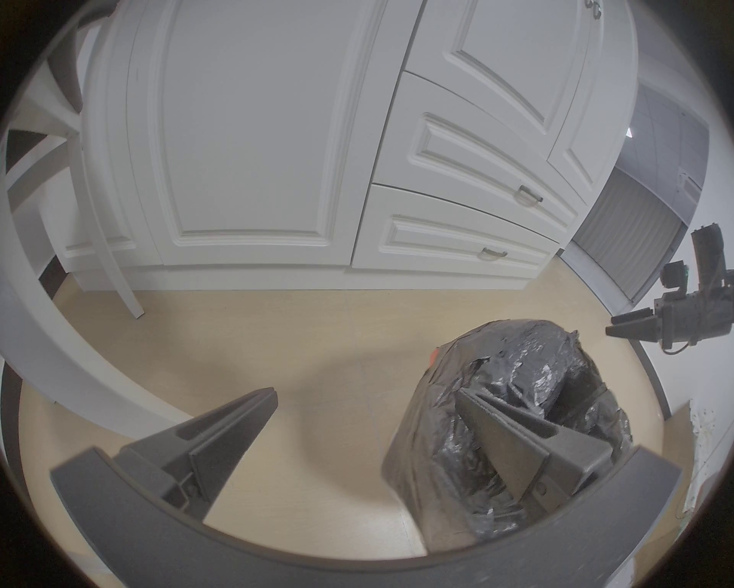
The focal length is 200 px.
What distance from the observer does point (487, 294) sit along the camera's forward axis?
637mm

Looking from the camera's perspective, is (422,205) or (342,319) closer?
(422,205)

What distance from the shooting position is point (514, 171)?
0.320 meters

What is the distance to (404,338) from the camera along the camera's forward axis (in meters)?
0.432

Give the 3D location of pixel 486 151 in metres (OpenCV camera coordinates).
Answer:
(0.226, -0.267, 0.284)

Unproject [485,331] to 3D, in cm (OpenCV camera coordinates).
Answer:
(10.1, 3.1, 15.1)

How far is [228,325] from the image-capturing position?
1.134ft

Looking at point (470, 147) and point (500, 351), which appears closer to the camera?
point (500, 351)

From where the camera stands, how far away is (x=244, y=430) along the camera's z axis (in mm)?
63

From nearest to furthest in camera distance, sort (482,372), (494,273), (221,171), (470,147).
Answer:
(482,372), (221,171), (470,147), (494,273)

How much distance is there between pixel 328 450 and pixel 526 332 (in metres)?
0.300

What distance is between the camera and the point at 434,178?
1.031ft

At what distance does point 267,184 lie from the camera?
0.858 ft

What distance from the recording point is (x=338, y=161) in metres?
0.263

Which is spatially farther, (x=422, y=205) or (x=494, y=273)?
(x=494, y=273)

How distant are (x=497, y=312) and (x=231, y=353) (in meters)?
0.738

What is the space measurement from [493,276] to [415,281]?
1.028ft

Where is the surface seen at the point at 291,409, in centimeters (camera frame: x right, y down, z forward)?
(-11.8, 18.2, 27.7)

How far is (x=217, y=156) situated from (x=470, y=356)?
1.265ft

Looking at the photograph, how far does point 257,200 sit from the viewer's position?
275mm

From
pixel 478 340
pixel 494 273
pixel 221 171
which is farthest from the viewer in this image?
pixel 494 273

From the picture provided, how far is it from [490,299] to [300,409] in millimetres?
661

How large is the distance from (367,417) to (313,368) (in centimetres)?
12.6
